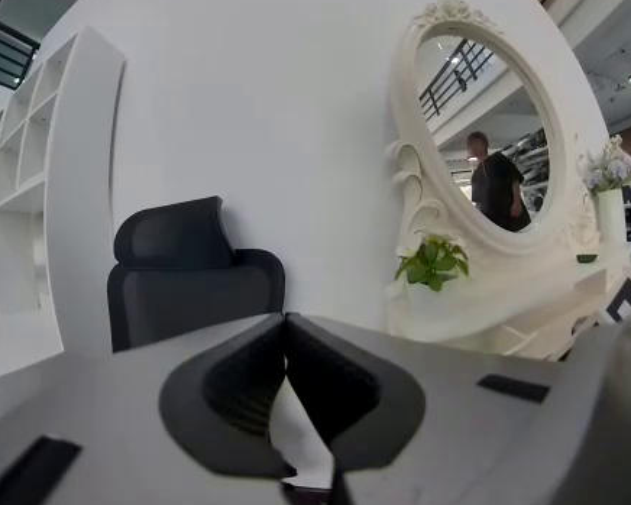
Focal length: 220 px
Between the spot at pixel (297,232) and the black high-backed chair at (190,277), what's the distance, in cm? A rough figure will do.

28 centimeters

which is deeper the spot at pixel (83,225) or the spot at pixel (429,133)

The spot at pixel (83,225)

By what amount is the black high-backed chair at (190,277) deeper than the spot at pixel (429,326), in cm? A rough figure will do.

13 centimeters

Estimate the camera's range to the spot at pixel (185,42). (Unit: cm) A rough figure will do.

46 centimeters

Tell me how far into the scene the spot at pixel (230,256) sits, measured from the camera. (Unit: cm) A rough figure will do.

43 centimeters

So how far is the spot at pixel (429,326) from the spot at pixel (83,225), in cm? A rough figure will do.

93 centimeters

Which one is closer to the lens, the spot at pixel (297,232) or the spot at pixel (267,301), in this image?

The spot at pixel (267,301)

